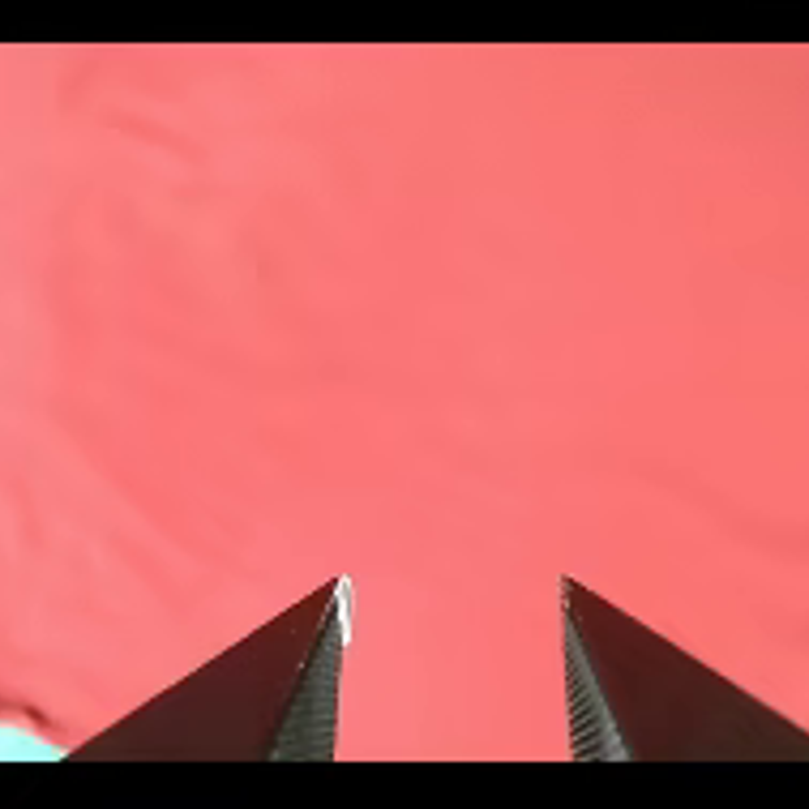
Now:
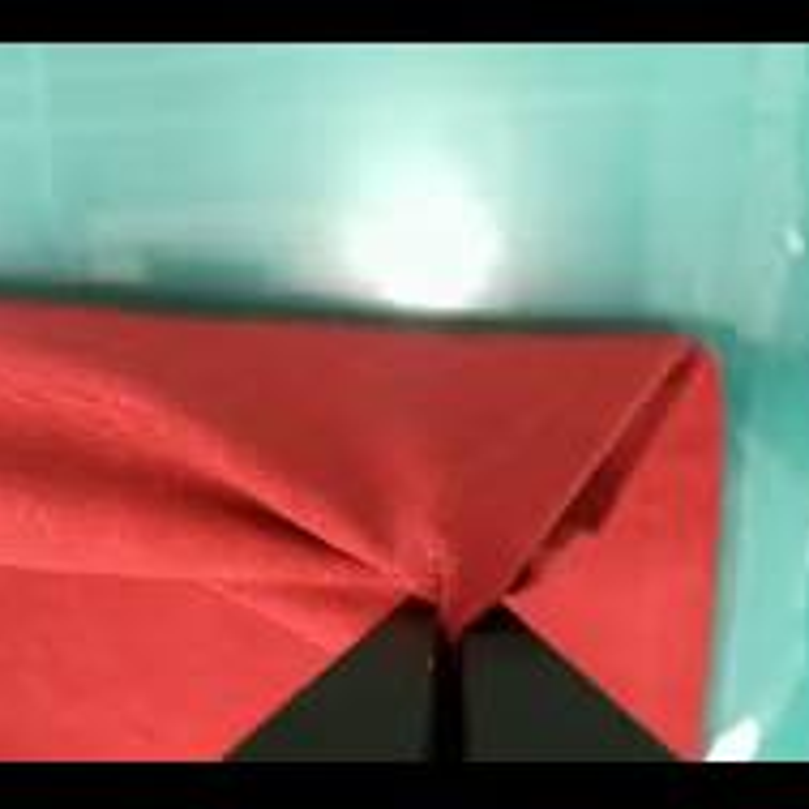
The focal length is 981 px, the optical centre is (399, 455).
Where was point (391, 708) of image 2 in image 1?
on the gripper
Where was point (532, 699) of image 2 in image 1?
on the gripper
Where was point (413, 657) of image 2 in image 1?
on the gripper
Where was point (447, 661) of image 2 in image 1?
on the gripper
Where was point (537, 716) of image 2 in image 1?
on the gripper
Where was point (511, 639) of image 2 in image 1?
on the gripper
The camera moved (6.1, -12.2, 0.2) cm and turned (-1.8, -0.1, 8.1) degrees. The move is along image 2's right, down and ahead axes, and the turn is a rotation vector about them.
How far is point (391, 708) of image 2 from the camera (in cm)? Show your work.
In image 1: it moves with the camera, so can't triangulate
Estimated depth: about 11.7 cm
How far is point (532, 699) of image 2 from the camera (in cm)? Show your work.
In image 1: it moves with the camera, so can't triangulate
Estimated depth: about 12.0 cm
